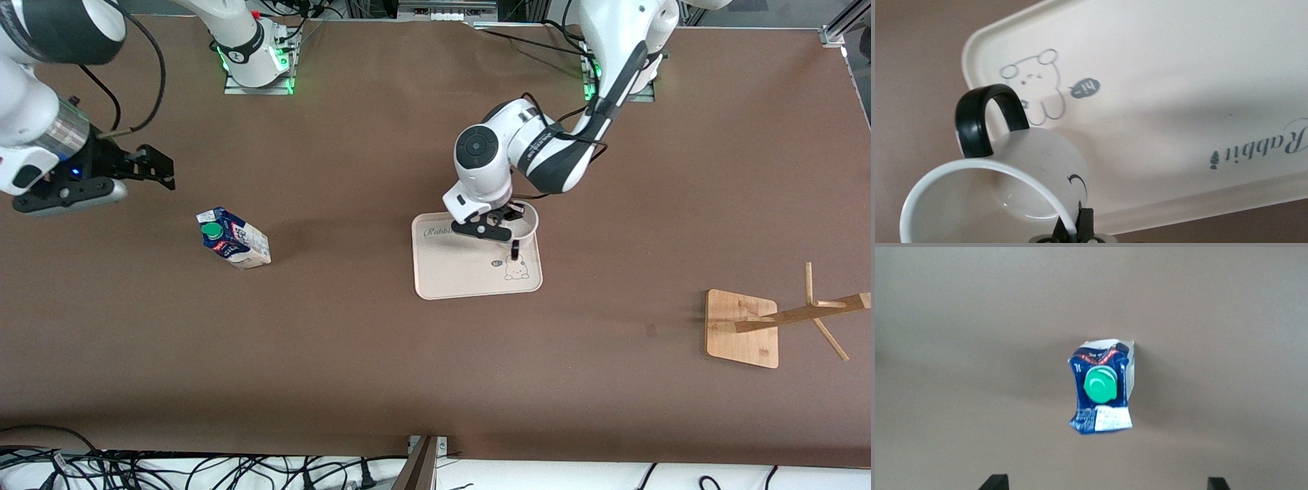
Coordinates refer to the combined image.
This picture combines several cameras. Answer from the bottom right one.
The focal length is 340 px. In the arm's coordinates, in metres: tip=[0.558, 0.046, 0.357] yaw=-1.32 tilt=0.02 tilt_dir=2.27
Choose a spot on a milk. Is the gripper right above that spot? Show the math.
Milk: at (1102, 388)
Going straight down, the gripper lands at: (1124, 403)
Error right in the picture ≈ -0.021 m
Error up in the picture ≈ 0.017 m
Picture right, in the arm's axes = (cos(yaw), sin(yaw)) = (cos(-1.32), sin(-1.32)) = (0.248, -0.969)
Picture up, in the arm's axes = (-sin(yaw), cos(yaw)) = (0.969, 0.248)
Move = error right × picture right + error up × picture up = -0.021 × (0.248, -0.969) + 0.017 × (0.969, 0.248) = (0.011, 0.025) m
Target = tip + move = (0.558, 0.046) + (0.011, 0.025) = (0.569, 0.071) m
Length of the move = √(0.011² + 0.025²) = 0.027 m
Lined up (within 0.02 m)? 0.027 ≥ 0.02, so no
